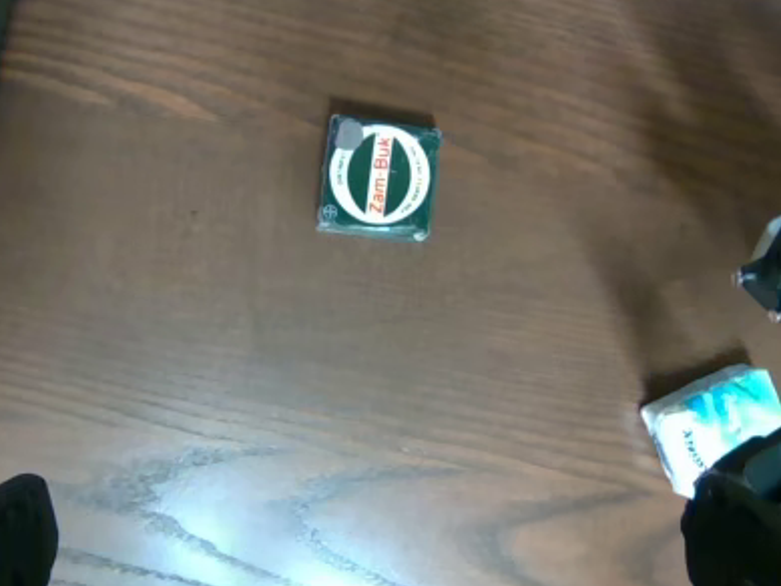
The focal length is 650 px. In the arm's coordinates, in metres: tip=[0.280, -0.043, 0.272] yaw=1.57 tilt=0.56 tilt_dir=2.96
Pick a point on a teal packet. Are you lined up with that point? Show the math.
Teal packet: pixel (723, 412)
Going straight down, the gripper lands at: (307, 389)
Error right in the picture ≈ 0.232 m
Error up in the picture ≈ -0.010 m
Picture right, in the arm's axes = (cos(yaw), sin(yaw)) = (cos(1.57), sin(1.57)) = (0.001, 1.000)
Picture up, in the arm's axes = (-sin(yaw), cos(yaw)) = (-1.000, 0.001)
Move = error right * picture right + error up * picture up = 0.232 * (0.001, 1.000) + (-0.010) * (-1.000, 0.001) = (0.010, 0.232) m
Target = tip + move = (0.280, -0.043) + (0.010, 0.232) = (0.290, 0.189) m
Distance to move = sqrt(0.010^2 + 0.232^2) = 0.232 m
Lined up (within 0.02 m)? 0.232 >= 0.02, so no
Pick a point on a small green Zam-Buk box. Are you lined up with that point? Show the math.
Small green Zam-Buk box: pixel (384, 153)
Going straight down, the gripper lands at: (307, 389)
Error right in the picture ≈ 0.039 m
Error up in the picture ≈ 0.131 m
Picture right, in the arm's axes = (cos(yaw), sin(yaw)) = (cos(1.57), sin(1.57)) = (0.001, 1.000)
Picture up, in the arm's axes = (-sin(yaw), cos(yaw)) = (-1.000, 0.001)
Move = error right * picture right + error up * picture up = 0.039 * (0.001, 1.000) + 0.131 * (-1.000, 0.001) = (-0.131, 0.039) m
Target = tip + move = (0.280, -0.043) + (-0.131, 0.039) = (0.149, -0.004) m
Distance to move = sqrt((-0.131)^2 + 0.039^2) = 0.137 m
Lined up (within 0.02 m)? 0.137 >= 0.02, so no
